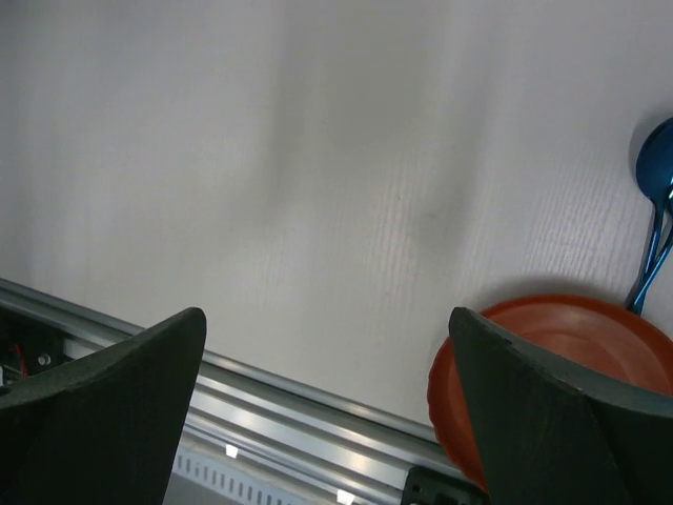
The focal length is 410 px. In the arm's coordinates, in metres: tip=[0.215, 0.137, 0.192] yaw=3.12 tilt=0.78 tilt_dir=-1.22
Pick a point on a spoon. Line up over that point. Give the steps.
Spoon: at (655, 157)
Spot straight below the gripper: (409, 247)
Offset right in the image ~ 0.148 m
Offset up in the image ~ 0.066 m
Image right, in the arm's axes = (cos(yaw), sin(yaw)) = (cos(3.12), sin(3.12)) = (-1.000, 0.022)
Image up, in the arm's axes = (-sin(yaw), cos(yaw)) = (-0.022, -1.000)
Move = offset right * image right + offset up * image up = 0.148 * (-1.000, 0.022) + 0.066 * (-0.022, -1.000) = (-0.149, -0.063) m
Target = tip + move = (0.215, 0.137) + (-0.149, -0.063) = (0.066, 0.074) m
Length of the move = sqrt((-0.149)**2 + (-0.063)**2) = 0.162 m
Lined up before the move (within 0.02 m)? 0.162 >= 0.02, so no
